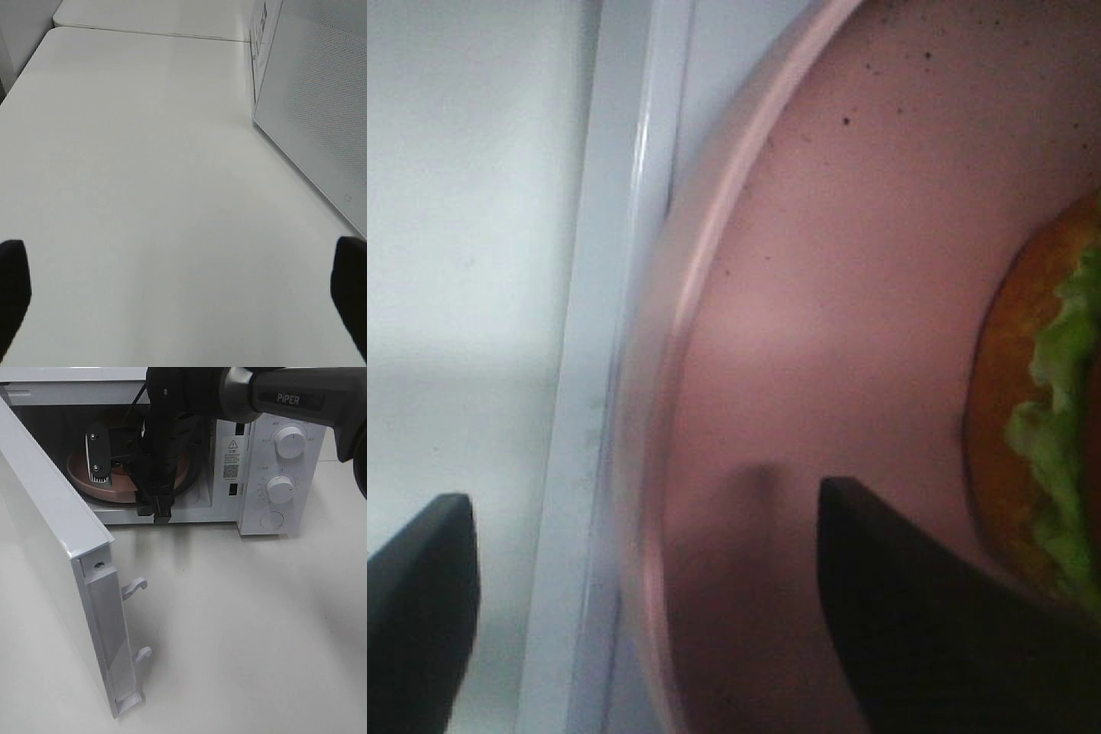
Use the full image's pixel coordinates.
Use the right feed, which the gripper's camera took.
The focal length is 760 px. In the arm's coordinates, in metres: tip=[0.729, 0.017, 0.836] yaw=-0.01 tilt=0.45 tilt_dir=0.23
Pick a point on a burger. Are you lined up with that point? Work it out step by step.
Burger: at (1052, 398)
Going straight down, the gripper lands at: (650, 574)
Offset right in the picture ≈ 0.078 m
Offset up in the picture ≈ 0.022 m
Picture right, in the arm's axes = (cos(yaw), sin(yaw)) = (cos(-0.01), sin(-0.01)) = (1.000, -0.010)
Picture up, in the arm's axes = (-sin(yaw), cos(yaw)) = (0.010, 1.000)
Move = offset right × picture right + offset up × picture up = 0.078 × (1.000, -0.010) + 0.022 × (0.010, 1.000) = (0.078, 0.021) m
Target = tip + move = (0.729, 0.017) + (0.078, 0.021) = (0.807, 0.038) m
Length of the move = √(0.078² + 0.021²) = 0.081 m
Lined up (within 0.02 m)? 0.081 ≥ 0.02, so no
